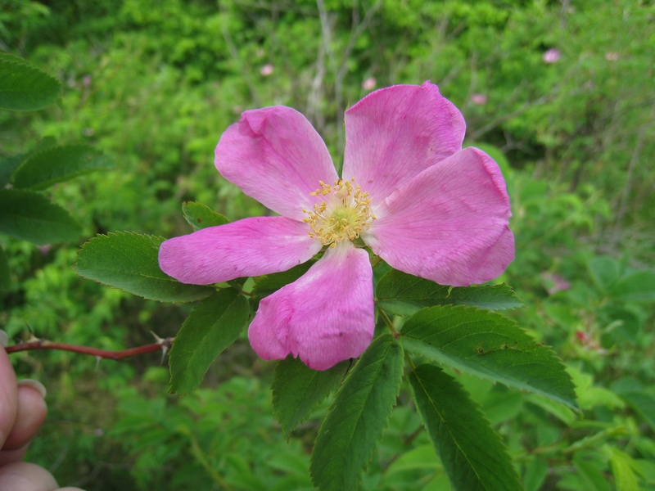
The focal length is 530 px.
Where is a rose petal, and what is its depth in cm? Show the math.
Position in the image: (237, 250)
Endpoints: (159, 263), (318, 241)
Size in pixels = sqrt((318 - 159)**2 + (263 - 241)**2) = 161 px
True size ~ 2.5 cm
Depth = focal length * true size / size in pixels = 530 * 2.5 / 161 = 8.2 cm
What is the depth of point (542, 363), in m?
0.071
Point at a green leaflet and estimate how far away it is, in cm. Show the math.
Position in the image: (487, 349)
Endpoints: (407, 320), (572, 384)
Size in pixels = sqrt((572 - 407)**2 + (384 - 320)**2) = 177 px
True size ~ 2.5 cm
Depth = focal length * true size / size in pixels = 530 * 2.5 / 177 = 7.5 cm
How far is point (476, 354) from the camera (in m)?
0.074
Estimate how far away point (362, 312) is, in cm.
7.1
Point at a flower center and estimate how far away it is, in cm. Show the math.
Position in the image: (339, 213)
Endpoints: (310, 236), (362, 191)
Size in pixels = sqrt((362 - 310)**2 + (236 - 191)**2) = 69 px
True size ~ 1.3 cm
Depth = focal length * true size / size in pixels = 530 * 1.3 / 69 = 10.0 cm
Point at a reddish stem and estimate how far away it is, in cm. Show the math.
Position in the image: (92, 351)
Endpoints: (5, 348), (167, 349)
Size in pixels = sqrt((167 - 5)**2 + (349 - 348)**2) = 162 px
True size ~ 2.9 cm
Depth = focal length * true size / size in pixels = 530 * 2.9 / 162 = 9.5 cm
